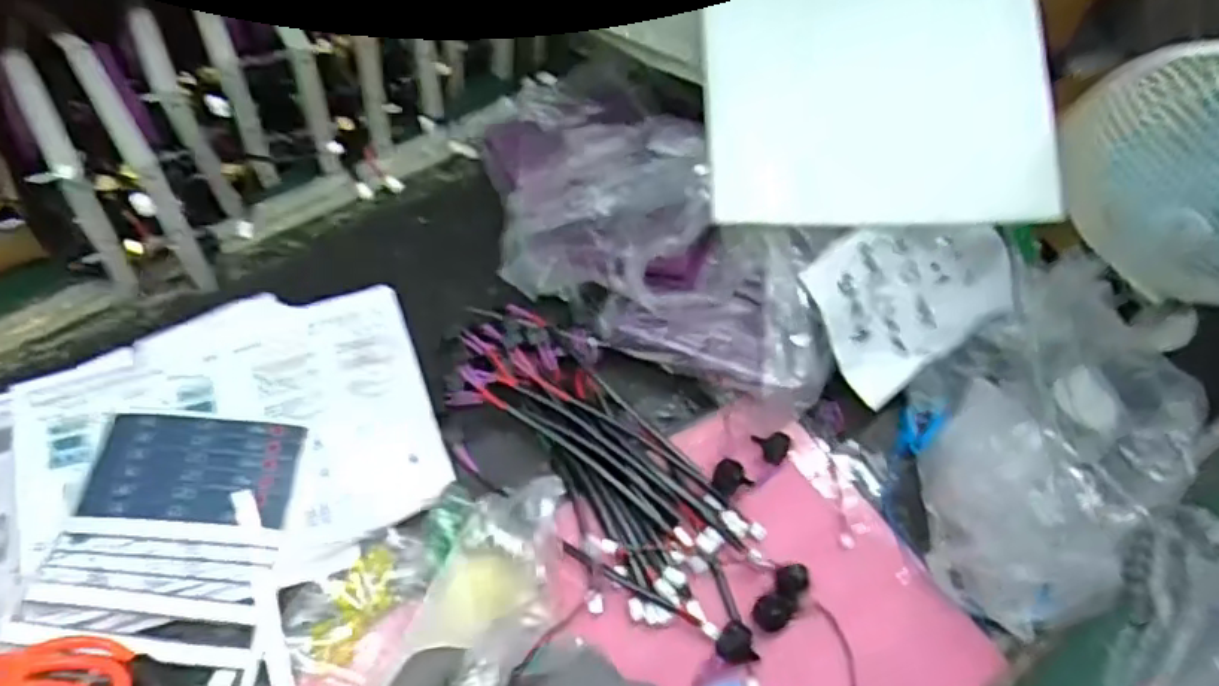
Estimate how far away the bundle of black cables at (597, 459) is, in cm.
64.9
